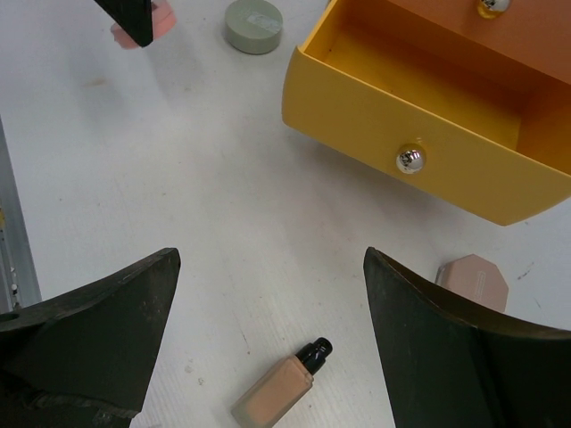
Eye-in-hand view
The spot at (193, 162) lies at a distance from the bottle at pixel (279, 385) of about 9.7 inches.
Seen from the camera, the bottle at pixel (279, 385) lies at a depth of 11.3 inches.
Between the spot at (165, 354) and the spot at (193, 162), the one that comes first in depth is the spot at (165, 354).
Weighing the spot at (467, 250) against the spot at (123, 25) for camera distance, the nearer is the spot at (123, 25).
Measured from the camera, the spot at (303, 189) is 15.6 inches away.
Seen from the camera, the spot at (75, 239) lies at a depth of 13.4 inches.
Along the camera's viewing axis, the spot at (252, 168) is 15.7 inches out.
